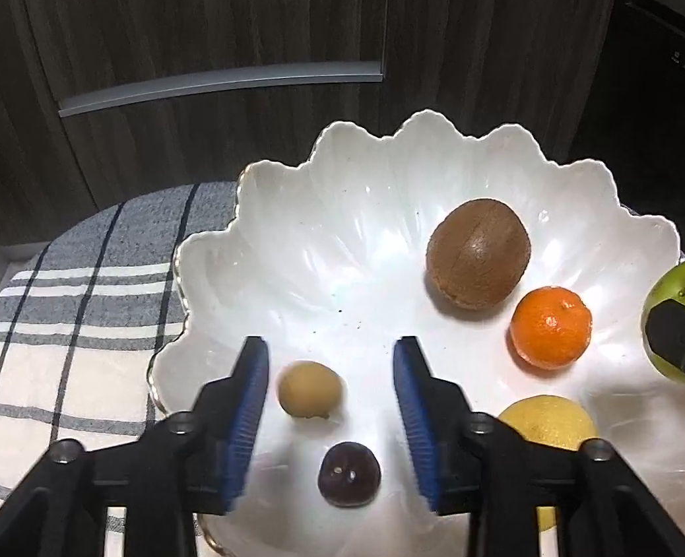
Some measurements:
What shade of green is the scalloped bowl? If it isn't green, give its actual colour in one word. White
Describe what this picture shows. A gripper with two dark fingers reaches over a white scalloped bowl holding several fruits, with a checked cloth and dark wood-look panels behind it.
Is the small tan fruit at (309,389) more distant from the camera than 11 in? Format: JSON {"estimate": false}
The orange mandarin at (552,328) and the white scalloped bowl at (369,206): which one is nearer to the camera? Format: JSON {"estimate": "orange mandarin"}
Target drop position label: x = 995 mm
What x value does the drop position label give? 995 mm
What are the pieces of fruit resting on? They are resting inside a white bowl with a scalloped edge.
